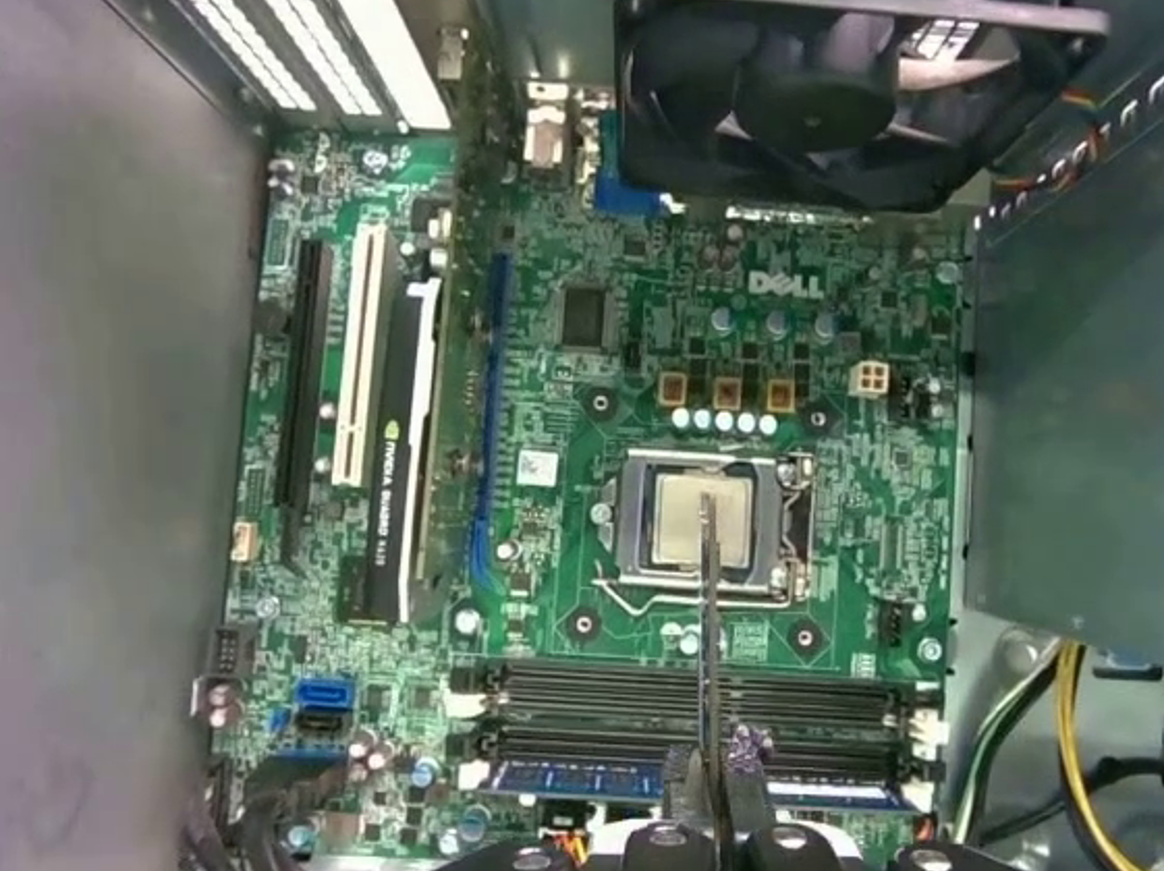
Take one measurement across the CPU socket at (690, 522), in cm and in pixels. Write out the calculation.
True span ≈ 6.7 cm
Opposite edges: (613, 519), (810, 527)
Apparent span = √((810 − 613)² + (527 − 519)²) = 197 px
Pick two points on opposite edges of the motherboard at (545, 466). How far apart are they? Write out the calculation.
True span ≈ 24.4 cm
Opposite edges: (241, 454), (954, 483)
Apparent span = √((954 − 241)² + (483 − 454)²) = 714 px
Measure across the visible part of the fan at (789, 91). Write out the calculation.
True span ≈ 9.5 cm
Opposite edges: (619, 83), (1046, 105)
Apparent span = √((1046 − 619)² + (105 − 83)²) = 428 px
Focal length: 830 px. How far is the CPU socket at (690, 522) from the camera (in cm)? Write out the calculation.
Distance = focal length × true span / apparent span = 830 × 6.7 / 197 = 28.2 cm
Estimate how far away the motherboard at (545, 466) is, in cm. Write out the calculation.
Distance = focal length × true span / apparent span = 830 × 24.4 / 714 = 28.4 cm
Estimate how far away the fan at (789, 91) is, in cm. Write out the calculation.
Distance = focal length × true span / apparent span = 830 × 9.5 / 428 = 18.4 cm
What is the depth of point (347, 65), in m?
0.240
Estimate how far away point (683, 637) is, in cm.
27.4
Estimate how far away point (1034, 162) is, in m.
0.251
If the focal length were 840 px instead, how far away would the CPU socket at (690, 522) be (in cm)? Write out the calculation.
Distance = focal length × true span / apparent span = 840 × 6.7 / 197 = 28.6 cm
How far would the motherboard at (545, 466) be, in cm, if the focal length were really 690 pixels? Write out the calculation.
Distance = focal length × true span / apparent span = 690 × 24.4 / 714 = 23.6 cm
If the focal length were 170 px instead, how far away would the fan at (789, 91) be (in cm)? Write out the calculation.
Distance = focal length × true span / apparent span = 170 × 9.5 / 428 = 3.8 cm
